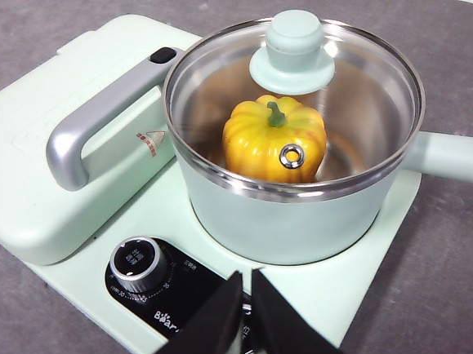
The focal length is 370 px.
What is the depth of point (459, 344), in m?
0.28
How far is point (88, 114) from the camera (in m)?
0.25
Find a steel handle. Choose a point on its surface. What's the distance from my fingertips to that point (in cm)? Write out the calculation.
Where the fingertips would meet: pixel (247, 282), depth: about 12.3 cm
Steel handle: pixel (79, 139), depth: about 24.4 cm
Ahead = object depth - fingertip depth = 24.4 - 12.3 = 12.1 cm
Right of the fingertips: about -11.0 cm
Down from the fingertips: about -6.6 cm
Straight-line distance = sqrt(ahead^2 + right^2 + down^2) = sqrt(12.1^2 + (-11.0)^2 + (-6.6)^2) = 17.6 cm
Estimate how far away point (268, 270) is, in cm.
25.8
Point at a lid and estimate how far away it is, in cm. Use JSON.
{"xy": [294, 106], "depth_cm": 28.0}
